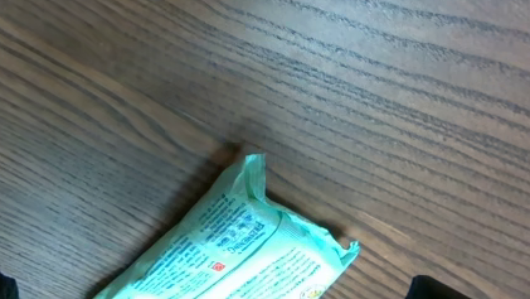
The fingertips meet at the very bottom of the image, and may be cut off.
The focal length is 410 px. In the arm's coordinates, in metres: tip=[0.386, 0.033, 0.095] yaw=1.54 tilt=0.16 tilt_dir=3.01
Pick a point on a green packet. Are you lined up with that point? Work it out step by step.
Green packet: at (224, 268)
Going straight down, the gripper lands at: (201, 156)
Error right in the image: about 0.010 m
Error up in the image: about -0.044 m
Image right, in the arm's axes = (cos(yaw), sin(yaw)) = (cos(1.54), sin(1.54)) = (0.031, 1.000)
Image up, in the arm's axes = (-sin(yaw), cos(yaw)) = (-1.000, 0.031)
Move = error right * image right + error up * image up = 0.010 * (0.031, 1.000) + (-0.044) * (-1.000, 0.031) = (0.044, 0.009) m
New position = tip + move = (0.386, 0.033) + (0.044, 0.009) = (0.430, 0.042) m
Length of the move = sqrt(0.044^2 + 0.009^2) = 0.045 m
Lined up (within 0.02 m)? 0.045 >= 0.02, so no
